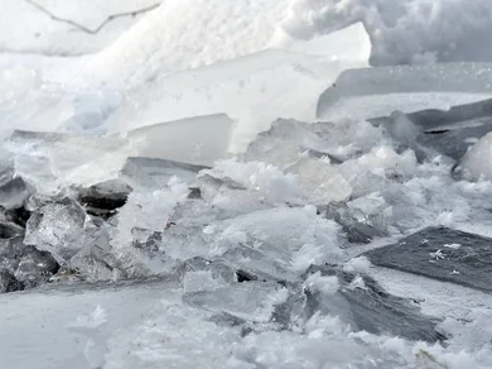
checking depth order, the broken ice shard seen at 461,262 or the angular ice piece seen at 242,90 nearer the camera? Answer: The broken ice shard.
